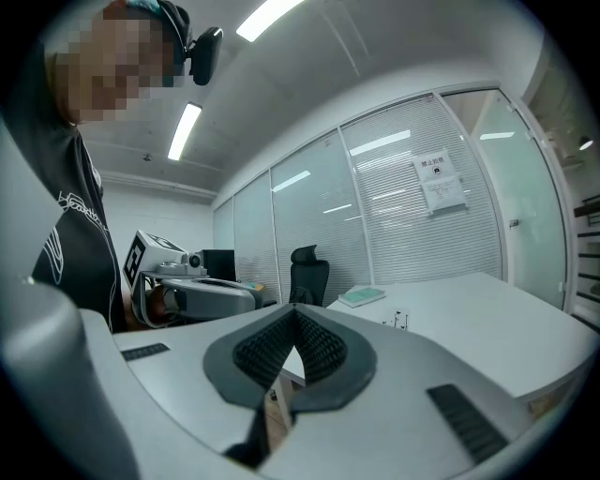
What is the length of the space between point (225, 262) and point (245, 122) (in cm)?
280.2

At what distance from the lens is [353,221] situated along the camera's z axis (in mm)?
1248

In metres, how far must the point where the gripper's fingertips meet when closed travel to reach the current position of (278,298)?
1.867

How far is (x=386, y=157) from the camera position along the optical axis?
105.4cm

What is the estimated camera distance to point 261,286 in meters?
1.741

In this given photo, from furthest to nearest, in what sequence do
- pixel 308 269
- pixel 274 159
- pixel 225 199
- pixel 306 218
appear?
1. pixel 225 199
2. pixel 274 159
3. pixel 306 218
4. pixel 308 269

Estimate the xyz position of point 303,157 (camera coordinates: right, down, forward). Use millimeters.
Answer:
(57, -1005, 1658)

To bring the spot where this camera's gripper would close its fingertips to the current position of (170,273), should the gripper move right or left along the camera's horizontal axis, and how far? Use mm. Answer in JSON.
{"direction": "left", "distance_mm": 156}

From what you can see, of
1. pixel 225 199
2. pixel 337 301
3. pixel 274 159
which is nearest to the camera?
pixel 337 301

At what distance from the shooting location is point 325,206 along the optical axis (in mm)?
1441

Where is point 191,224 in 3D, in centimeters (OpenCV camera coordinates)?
(-279.9, -32.6, 317.6)

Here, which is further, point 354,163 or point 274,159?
point 274,159

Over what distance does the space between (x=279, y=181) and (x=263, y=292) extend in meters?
1.628

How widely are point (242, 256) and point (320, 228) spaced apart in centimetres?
162.4

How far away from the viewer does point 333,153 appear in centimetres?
139.9

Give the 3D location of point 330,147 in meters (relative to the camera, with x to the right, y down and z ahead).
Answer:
(0.357, -1.008, 1.419)

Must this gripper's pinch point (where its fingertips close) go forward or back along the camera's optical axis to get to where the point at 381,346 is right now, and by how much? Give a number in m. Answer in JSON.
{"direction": "back", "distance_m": 0.055}

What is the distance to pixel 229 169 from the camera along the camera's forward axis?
307.9cm

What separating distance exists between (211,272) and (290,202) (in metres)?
1.296

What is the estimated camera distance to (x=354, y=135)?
48.77 inches

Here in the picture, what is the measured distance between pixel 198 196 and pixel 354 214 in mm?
4138

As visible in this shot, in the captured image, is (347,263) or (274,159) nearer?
(347,263)

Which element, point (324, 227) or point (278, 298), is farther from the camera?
point (278, 298)

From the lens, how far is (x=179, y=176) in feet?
9.714

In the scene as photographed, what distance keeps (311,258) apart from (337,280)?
351mm

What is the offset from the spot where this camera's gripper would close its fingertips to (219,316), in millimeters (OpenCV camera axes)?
(-64, 19, 1)

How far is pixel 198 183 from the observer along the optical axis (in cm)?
335.6
